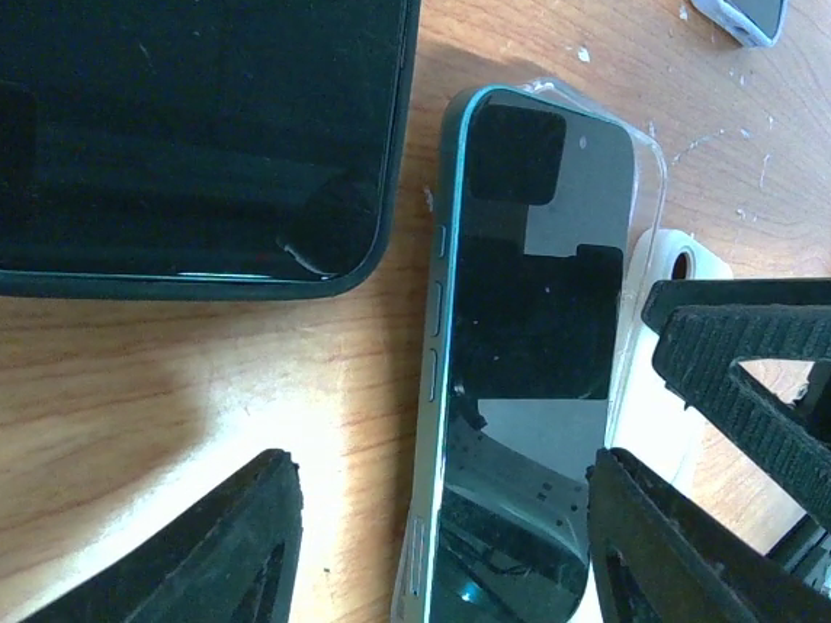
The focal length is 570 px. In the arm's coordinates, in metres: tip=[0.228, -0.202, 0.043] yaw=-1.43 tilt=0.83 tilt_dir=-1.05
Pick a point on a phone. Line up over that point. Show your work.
Phone: pixel (536, 173)
Where the gripper would land: (323, 422)
Gap right in the picture ~ 0.046 m
Gap up in the picture ~ 0.052 m
Picture right, in the arm's axes = (cos(yaw), sin(yaw)) = (cos(-1.43), sin(-1.43)) = (0.140, -0.990)
Picture up, in the arm's axes = (-sin(yaw), cos(yaw)) = (0.990, 0.140)
Move = gap right * picture right + gap up * picture up = 0.046 * (0.140, -0.990) + 0.052 * (0.990, 0.140) = (0.058, -0.038) m
Goal = tip + move = (0.228, -0.202) + (0.058, -0.038) = (0.286, -0.240) m
Distance to move = sqrt(0.058**2 + (-0.038)**2) = 0.069 m
Already lined up (within 0.02 m)? 0.069 >= 0.02, so no
